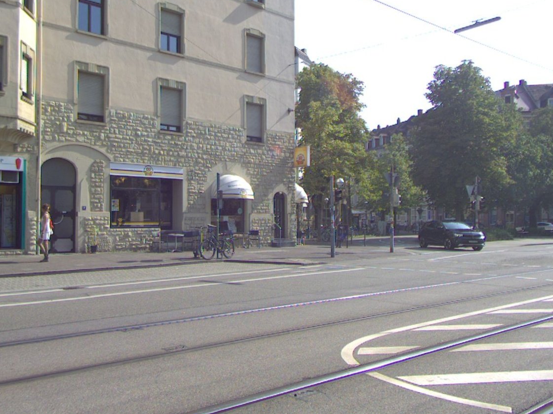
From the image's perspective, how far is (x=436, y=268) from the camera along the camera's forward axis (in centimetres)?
1543

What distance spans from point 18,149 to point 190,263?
7.53 meters

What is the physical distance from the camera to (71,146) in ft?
59.8

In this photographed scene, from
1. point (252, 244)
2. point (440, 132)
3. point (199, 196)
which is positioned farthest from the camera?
point (440, 132)

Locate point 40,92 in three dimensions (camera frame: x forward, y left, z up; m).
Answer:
(17.39, 8.93, 4.20)

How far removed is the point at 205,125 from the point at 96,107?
5.45 meters

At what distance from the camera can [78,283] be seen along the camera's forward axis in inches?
474

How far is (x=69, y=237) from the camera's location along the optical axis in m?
18.3

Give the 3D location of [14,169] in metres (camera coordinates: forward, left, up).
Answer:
(16.59, 9.54, 1.32)

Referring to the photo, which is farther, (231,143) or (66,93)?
(231,143)

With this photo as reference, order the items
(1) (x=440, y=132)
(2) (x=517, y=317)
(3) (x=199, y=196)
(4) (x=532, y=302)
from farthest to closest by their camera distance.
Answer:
(1) (x=440, y=132)
(3) (x=199, y=196)
(4) (x=532, y=302)
(2) (x=517, y=317)

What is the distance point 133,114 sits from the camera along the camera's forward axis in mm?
20140

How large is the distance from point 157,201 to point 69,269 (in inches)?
464

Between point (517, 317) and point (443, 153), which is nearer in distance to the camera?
point (517, 317)

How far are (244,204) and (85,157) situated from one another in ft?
28.2

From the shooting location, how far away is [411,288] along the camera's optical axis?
10577mm

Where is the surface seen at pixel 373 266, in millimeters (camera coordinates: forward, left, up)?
(16598, -3113, -1878)

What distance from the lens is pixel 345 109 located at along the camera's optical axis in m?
42.0

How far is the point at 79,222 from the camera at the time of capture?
1838cm

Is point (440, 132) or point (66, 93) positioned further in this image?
point (440, 132)

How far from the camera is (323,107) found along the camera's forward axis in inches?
1344

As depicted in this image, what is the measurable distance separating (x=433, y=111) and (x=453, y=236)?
15.6 metres

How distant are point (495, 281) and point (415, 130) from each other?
27.9 meters
